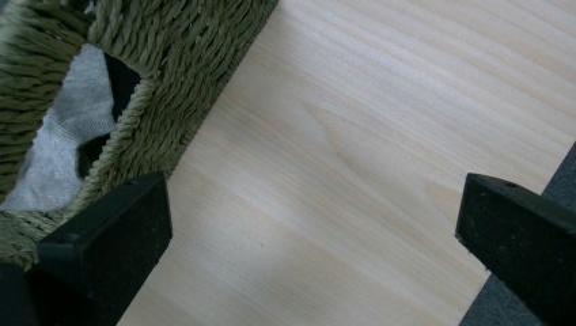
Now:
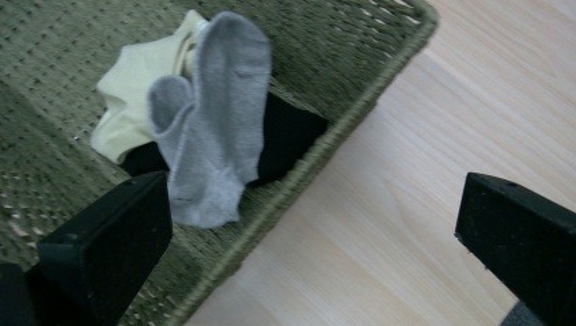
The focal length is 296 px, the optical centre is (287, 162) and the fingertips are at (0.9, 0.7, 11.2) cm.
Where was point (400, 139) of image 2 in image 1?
[321, 42]
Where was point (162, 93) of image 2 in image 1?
out of view
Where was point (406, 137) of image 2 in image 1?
[330, 38]
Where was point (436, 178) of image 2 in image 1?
[378, 89]
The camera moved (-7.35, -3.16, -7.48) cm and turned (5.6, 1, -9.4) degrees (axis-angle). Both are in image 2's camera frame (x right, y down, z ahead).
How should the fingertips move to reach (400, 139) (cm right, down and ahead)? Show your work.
In image 1: (321, 42)
Lens distortion: small
Without the rotation = (321, 42) rotated by (-5.6, -1, 9.4) degrees = (331, 81)
Parallax in x = 331 − 400 = -69 px
Pixels from centre = 331 − 287 = 44 px
Depth = (focal length × move right − pixels from centre × move ahead) ÷ parallax = (296 × (-7.35) − 44 × (-7.48)) ÷ (-69) = (-2175.6 − (-329.12)) ÷ (-69) = -1846.48 ÷ (-69) = 26.8 cm
Right of the camera = (x − centre x) × depth ÷ focal length = (400 − 287) × 26.8 ÷ 296 = 10.2 cm
Down from the camera = (y − centre y) × depth ÷ focal length = (139 − 162) × 26.8 ÷ 296 = -2.1 cm
Offset = (right, down, depth) − fingertips = (10.2, -2.1, 26.8) − (0.9, 0.7, 11.2) = (9.3, -2.8, 15.6) cm
Between the fingers? no
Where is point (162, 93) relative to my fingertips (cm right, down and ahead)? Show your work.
In image 1: out of view, so can't triangulate
Depth ≈ 20.6 cm
Right of the camera = (x − centre x) × depth ÷ focal length = (162 − 287) × 20.6 ÷ 296 = -8.7 cm
Down from the camera = (y − centre y) × depth ÷ focal length = (93 − 162) × 20.6 ÷ 296 = -4.8 cm
Offset = (right, down, depth) − fingertips = (-8.7, -4.8, 20.6) − (0.9, 0.7, 11.2) = (-9.6, -5.5, 9.4) cm
Between the fingers? no
